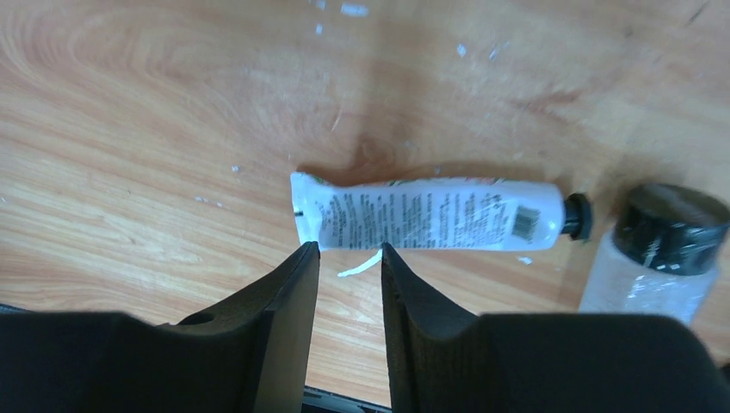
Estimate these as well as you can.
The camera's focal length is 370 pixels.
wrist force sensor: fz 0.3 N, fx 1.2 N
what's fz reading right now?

Fz is reading 0.3 N.

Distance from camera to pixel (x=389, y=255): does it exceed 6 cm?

yes

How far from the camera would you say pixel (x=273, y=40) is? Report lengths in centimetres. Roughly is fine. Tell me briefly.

Pixel (x=273, y=40) lies at roughly 13 cm from the camera.

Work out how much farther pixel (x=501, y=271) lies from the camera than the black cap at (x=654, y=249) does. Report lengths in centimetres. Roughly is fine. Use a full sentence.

The offset in depth of pixel (x=501, y=271) relative to the black cap at (x=654, y=249) is 5 cm.

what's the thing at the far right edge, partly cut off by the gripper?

clear container with black lid

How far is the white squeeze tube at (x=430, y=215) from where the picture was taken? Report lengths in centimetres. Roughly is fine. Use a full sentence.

The white squeeze tube at (x=430, y=215) has a depth from the camera of 14 cm.

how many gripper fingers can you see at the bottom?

There are two gripper fingers.

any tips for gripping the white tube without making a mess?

Grip it gently across the flat crimped end, since squeezing the middle could push the contents out.

